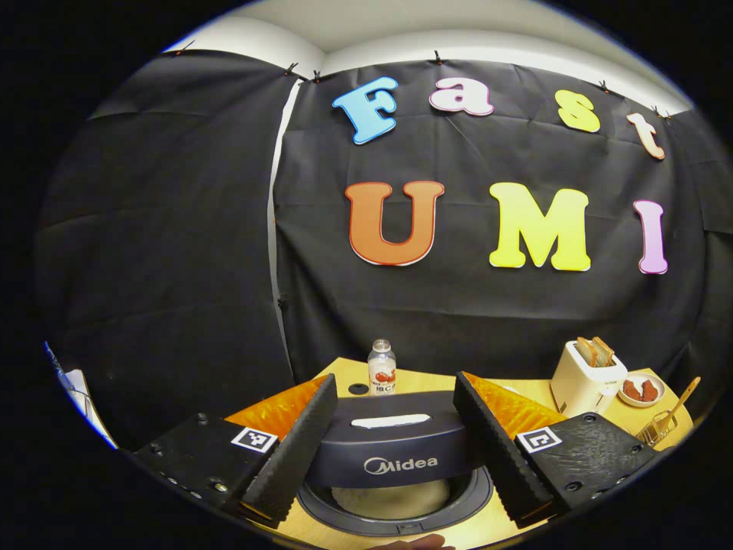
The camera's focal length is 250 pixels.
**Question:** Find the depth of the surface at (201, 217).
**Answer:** 57.3 centimeters.

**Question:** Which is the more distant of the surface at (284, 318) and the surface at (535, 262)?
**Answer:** The surface at (284, 318).

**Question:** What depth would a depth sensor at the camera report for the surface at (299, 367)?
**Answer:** 85.8 centimeters.

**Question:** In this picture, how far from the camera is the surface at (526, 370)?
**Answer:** 57.7 centimeters.

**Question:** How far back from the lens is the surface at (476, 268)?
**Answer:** 61.0 centimeters.

